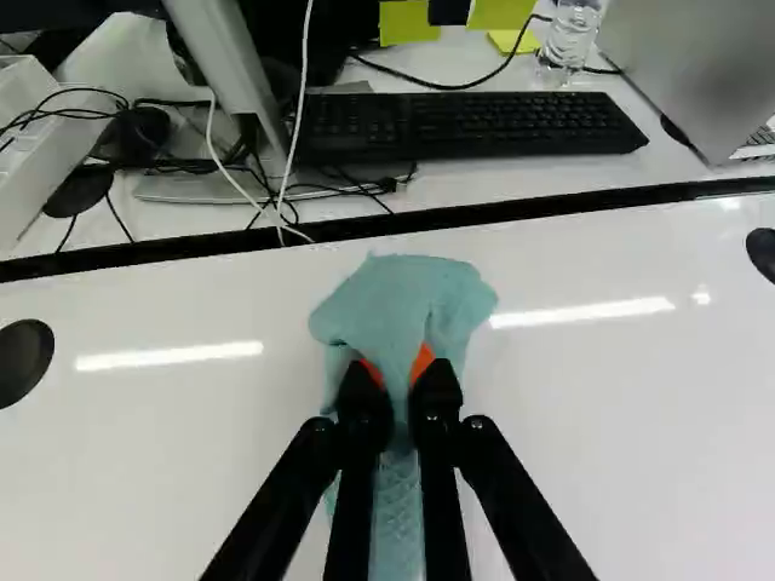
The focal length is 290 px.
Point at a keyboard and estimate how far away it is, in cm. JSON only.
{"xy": [359, 127], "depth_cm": 34.9}
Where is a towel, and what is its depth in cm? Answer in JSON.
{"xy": [402, 301], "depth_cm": 14.3}
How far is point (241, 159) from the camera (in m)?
0.303
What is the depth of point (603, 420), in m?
0.245
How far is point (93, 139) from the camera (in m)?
0.330
